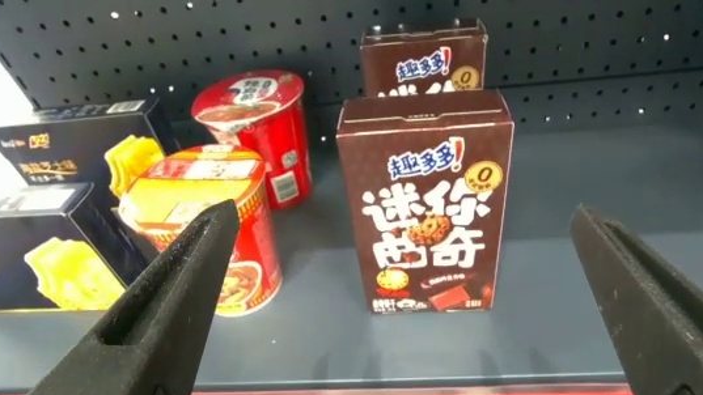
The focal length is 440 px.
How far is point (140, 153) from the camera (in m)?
0.39
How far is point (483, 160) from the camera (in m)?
0.23
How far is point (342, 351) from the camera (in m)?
0.30
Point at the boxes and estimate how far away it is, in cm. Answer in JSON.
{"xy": [426, 203], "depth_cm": 24.8}
